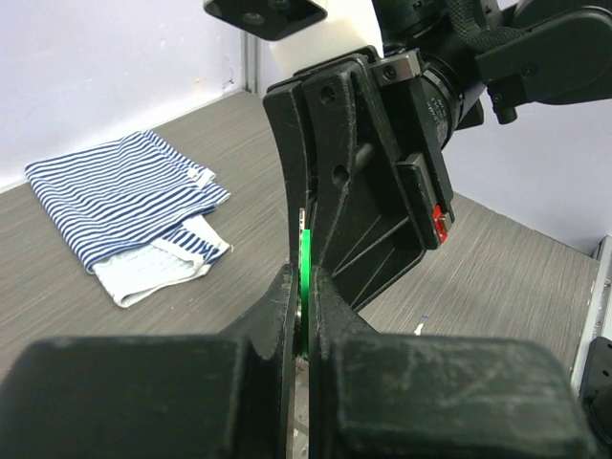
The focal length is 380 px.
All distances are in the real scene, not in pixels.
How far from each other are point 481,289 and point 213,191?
1.267ft

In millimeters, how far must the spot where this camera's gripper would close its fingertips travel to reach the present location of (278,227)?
370

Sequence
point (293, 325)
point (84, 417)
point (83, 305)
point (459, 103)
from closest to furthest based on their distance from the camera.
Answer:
point (84, 417)
point (293, 325)
point (459, 103)
point (83, 305)

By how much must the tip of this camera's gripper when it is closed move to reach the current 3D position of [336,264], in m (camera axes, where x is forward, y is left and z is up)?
(0.017, -0.016, 0.002)

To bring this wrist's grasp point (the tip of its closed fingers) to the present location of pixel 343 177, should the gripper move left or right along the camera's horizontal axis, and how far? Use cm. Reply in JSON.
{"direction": "right", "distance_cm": 1.8}

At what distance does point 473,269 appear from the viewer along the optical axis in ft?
1.622

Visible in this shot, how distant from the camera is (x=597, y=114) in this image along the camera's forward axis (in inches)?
19.17

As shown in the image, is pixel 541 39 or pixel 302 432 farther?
pixel 302 432

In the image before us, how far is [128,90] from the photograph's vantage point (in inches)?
24.55

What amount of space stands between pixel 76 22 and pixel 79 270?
350 mm

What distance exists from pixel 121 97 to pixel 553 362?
2.338 ft

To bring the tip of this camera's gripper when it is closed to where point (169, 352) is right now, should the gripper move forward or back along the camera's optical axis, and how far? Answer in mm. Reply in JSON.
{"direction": "back", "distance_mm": 116}

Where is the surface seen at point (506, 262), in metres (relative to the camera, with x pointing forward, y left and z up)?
(0.508, -0.273, -0.042)

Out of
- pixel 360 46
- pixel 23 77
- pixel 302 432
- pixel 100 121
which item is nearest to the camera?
pixel 360 46

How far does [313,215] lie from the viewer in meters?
0.174

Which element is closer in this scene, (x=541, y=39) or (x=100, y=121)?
(x=541, y=39)

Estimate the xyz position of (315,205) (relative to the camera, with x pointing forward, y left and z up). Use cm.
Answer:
(17.4, -0.4, 1.2)

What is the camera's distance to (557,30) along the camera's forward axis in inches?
6.30

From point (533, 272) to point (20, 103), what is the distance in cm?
73.5

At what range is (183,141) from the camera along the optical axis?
25.31 inches

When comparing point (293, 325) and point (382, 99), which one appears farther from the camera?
point (382, 99)

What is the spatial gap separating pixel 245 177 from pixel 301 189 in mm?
429

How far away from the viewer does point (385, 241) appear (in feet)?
0.606

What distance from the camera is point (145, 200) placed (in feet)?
1.676

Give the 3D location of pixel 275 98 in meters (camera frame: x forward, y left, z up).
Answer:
(0.170, 0.014, 0.060)

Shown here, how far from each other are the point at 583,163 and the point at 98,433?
0.656 meters

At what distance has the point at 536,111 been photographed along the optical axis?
522mm
